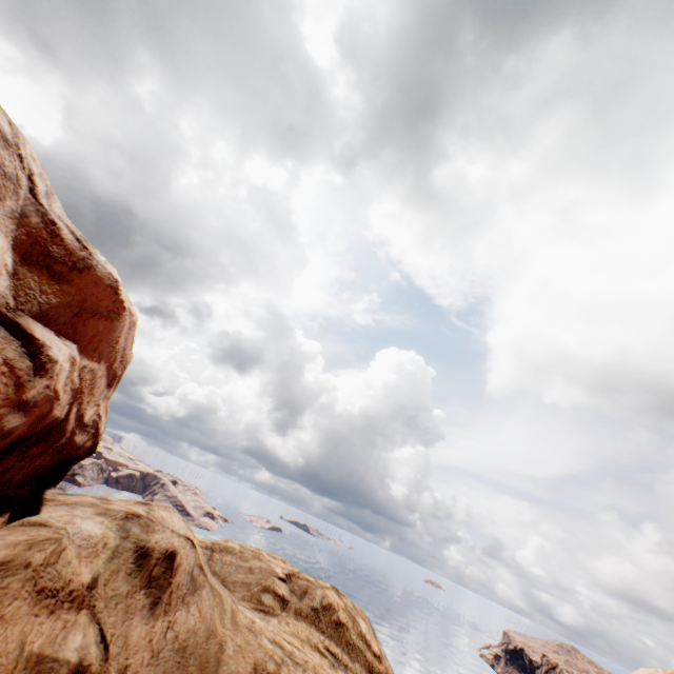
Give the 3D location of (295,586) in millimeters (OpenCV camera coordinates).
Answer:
(-1004, 6011, 8133)

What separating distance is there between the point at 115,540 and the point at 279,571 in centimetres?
496

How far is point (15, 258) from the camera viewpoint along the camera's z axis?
4.02m

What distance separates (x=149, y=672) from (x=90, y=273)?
5253mm

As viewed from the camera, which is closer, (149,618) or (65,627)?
(65,627)

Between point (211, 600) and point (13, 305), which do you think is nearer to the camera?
point (13, 305)

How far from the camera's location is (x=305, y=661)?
17.7 ft

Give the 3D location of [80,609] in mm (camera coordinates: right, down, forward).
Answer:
(-2760, 2930, 3627)

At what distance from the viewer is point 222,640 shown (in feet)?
15.8

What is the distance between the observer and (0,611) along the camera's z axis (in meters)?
2.86

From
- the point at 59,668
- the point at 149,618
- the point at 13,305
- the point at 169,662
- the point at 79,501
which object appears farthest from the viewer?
the point at 79,501

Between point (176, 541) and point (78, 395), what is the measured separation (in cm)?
302

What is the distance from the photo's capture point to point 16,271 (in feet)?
13.1

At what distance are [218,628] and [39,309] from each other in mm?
5188

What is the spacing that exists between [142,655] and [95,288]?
192 inches

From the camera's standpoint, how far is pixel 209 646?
4.65m

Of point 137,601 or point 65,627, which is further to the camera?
point 137,601

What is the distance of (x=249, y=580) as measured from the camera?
7738mm

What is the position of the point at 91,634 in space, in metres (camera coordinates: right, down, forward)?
(-2.56, 3.10, 3.51)

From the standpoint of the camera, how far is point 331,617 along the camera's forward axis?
297 inches

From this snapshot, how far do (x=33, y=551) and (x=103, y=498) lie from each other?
291 centimetres

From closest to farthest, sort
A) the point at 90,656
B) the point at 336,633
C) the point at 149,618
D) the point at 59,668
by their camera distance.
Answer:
the point at 59,668, the point at 90,656, the point at 149,618, the point at 336,633

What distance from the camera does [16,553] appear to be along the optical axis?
3.42 meters
